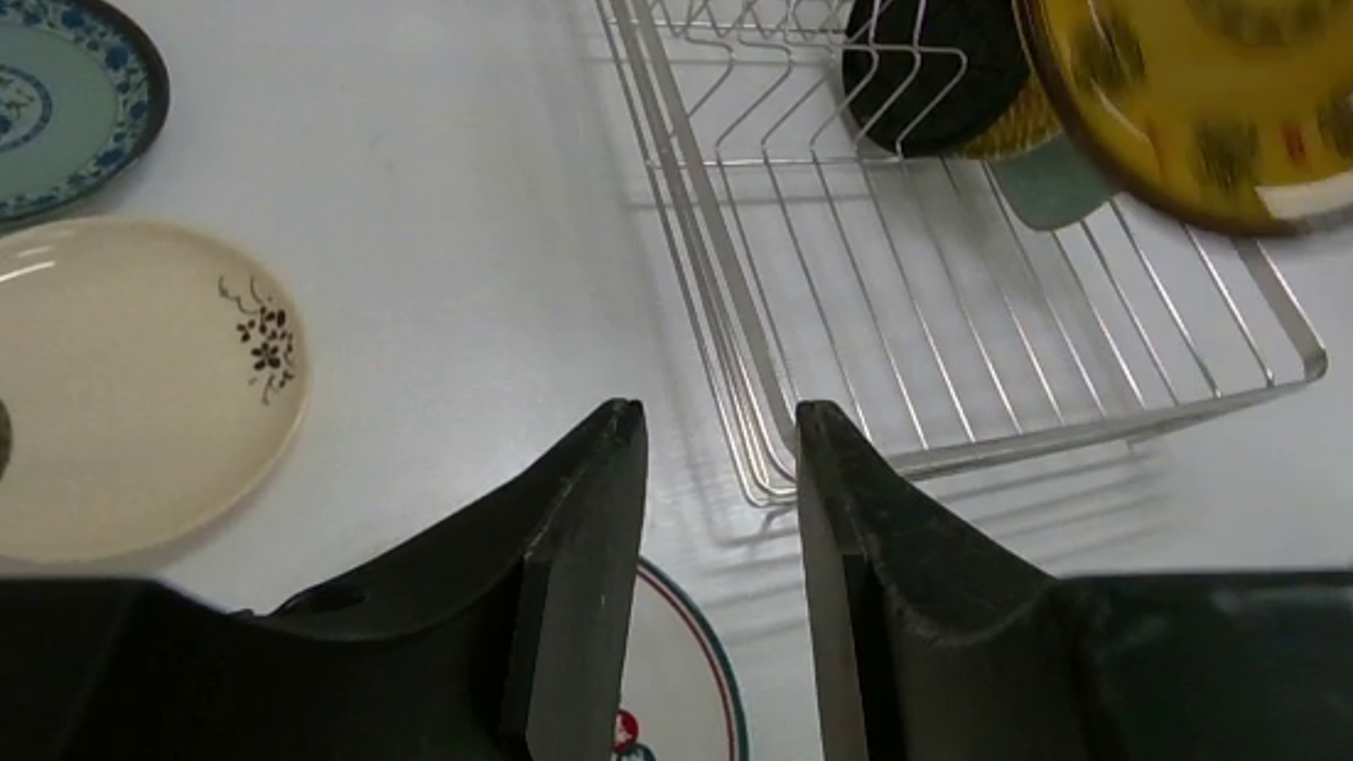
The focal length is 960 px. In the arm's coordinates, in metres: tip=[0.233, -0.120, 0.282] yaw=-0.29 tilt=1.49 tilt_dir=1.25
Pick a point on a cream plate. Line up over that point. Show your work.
Cream plate: pixel (121, 381)
Where the gripper would land: (510, 741)
Gap right in the image ≈ -0.173 m
Gap up in the image ≈ 0.127 m
Image right, in the arm's axes = (cos(yaw), sin(yaw)) = (cos(-0.29), sin(-0.29)) = (0.958, -0.286)
Image up, in the arm's axes = (-sin(yaw), cos(yaw)) = (0.286, 0.958)
Move = gap right × image right + gap up × image up = -0.173 × (0.958, -0.286) + 0.127 × (0.286, 0.958) = (-0.129, 0.171) m
Target = tip + move = (0.233, -0.120) + (-0.129, 0.171) = (0.104, 0.051) m
Distance to move = √((-0.129)² + 0.171²) = 0.214 m
Lined up before the move (within 0.02 m)? 0.214 ≥ 0.02, so no
